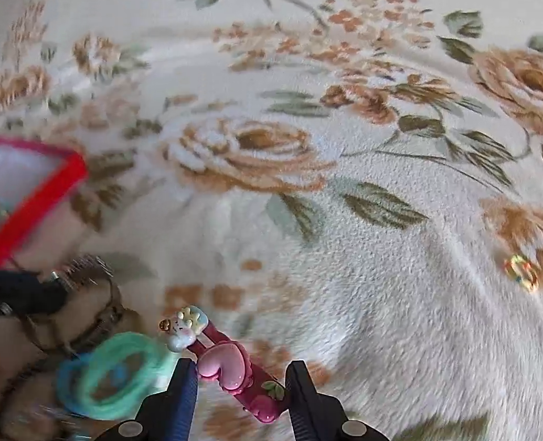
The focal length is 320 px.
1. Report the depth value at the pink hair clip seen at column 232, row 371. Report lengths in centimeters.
about 10.2 cm
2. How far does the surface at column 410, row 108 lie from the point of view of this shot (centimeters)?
about 33.1 cm
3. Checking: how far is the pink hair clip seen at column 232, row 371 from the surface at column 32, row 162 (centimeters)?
about 33.3 cm
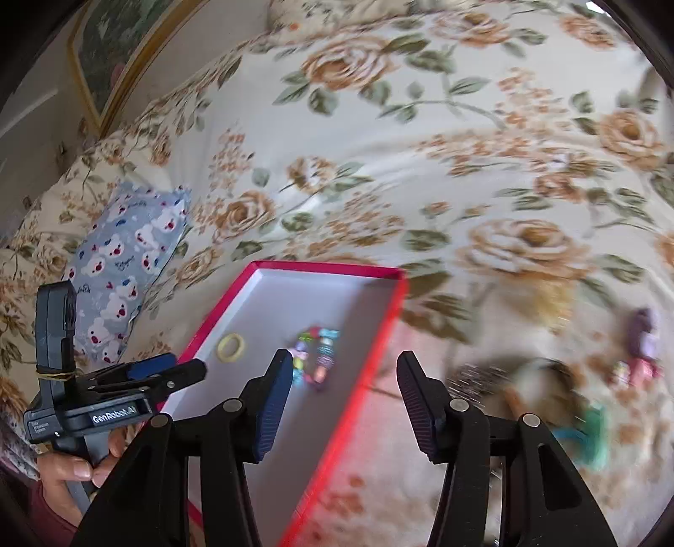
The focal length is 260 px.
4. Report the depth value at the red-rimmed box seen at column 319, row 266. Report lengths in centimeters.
about 28.8 cm
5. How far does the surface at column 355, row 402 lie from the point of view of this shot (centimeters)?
about 16.9 cm
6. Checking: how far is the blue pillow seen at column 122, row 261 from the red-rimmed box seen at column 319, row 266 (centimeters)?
about 55.0 cm
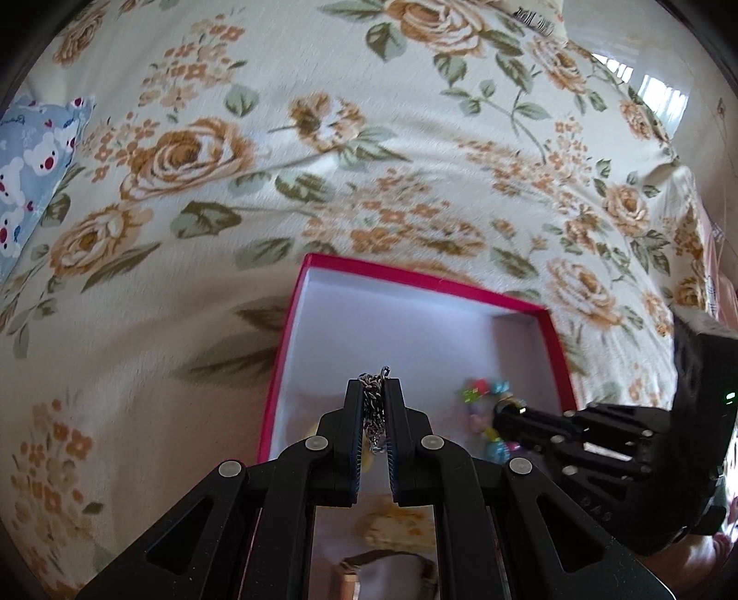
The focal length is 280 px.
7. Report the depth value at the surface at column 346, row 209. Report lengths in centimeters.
about 28.6 cm
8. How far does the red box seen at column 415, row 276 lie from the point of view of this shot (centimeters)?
about 20.3 cm
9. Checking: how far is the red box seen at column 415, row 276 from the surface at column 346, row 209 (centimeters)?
about 13.2 cm
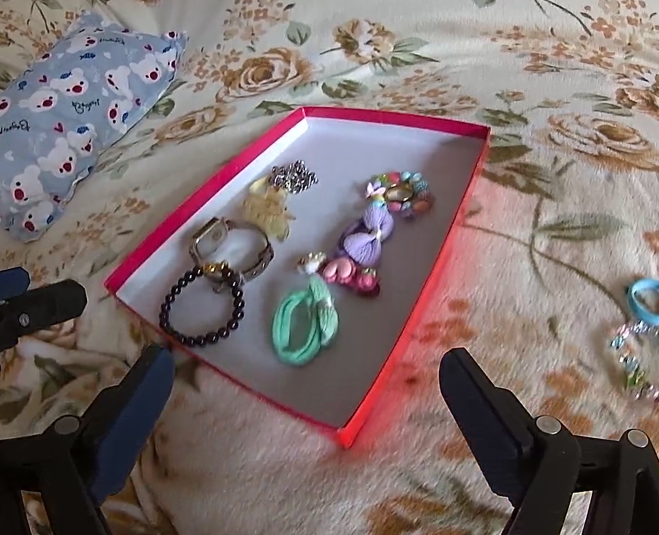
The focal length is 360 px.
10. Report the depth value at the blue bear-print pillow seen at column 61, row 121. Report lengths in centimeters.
about 46.0 cm
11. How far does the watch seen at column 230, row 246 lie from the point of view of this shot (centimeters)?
about 28.3 cm
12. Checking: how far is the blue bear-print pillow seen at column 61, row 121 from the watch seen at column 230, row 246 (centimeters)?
about 47.7 cm
